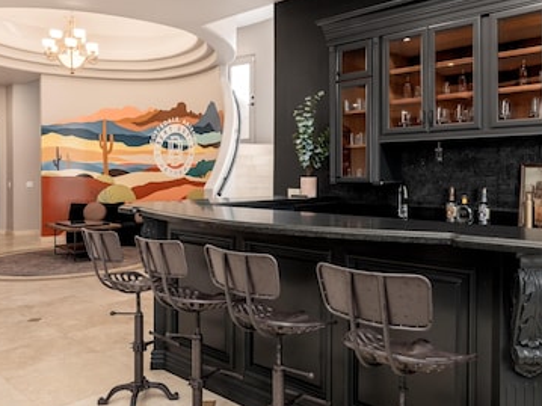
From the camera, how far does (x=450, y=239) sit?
6.54ft

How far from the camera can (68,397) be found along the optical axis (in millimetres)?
3413

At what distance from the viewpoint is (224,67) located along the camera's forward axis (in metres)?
7.75

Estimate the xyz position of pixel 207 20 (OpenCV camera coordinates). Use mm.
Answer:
(-760, -2219, 6202)

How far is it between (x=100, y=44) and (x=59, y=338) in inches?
273

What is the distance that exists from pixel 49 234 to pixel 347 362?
904 cm

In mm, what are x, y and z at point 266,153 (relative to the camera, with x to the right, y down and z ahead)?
(-48, -655, 6698)

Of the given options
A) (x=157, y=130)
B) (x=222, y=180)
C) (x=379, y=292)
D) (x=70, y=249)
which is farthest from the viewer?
(x=157, y=130)

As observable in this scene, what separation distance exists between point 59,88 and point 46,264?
12.7 ft

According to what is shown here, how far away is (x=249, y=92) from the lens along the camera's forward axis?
765cm

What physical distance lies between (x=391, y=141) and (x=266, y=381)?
2.13 meters

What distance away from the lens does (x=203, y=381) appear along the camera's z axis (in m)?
2.79

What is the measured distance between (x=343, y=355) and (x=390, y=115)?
2230mm

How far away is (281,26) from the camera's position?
5.52m

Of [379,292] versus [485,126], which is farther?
[485,126]

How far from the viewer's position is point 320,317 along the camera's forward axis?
2.73 metres

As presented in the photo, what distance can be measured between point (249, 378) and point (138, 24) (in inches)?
306

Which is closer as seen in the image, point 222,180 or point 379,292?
point 379,292

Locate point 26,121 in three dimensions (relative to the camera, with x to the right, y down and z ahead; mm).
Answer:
(-5015, -1711, 11062)

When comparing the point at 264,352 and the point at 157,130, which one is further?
the point at 157,130

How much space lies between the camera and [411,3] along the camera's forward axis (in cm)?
389

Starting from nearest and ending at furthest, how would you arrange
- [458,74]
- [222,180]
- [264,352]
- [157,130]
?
1. [264,352]
2. [458,74]
3. [222,180]
4. [157,130]

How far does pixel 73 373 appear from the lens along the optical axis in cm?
381
